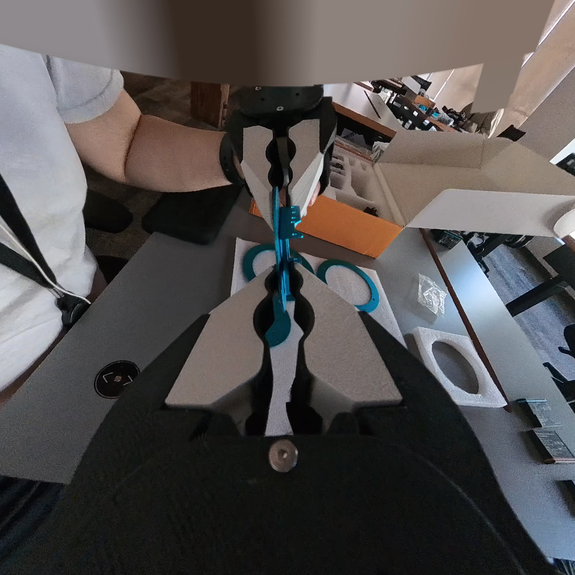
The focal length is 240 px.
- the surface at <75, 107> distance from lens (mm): 257
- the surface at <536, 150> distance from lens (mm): 3309
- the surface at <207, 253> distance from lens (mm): 363
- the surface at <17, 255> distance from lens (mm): 187
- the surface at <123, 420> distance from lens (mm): 60
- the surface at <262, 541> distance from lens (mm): 40
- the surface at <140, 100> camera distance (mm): 2256
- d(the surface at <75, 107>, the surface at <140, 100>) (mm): 2782
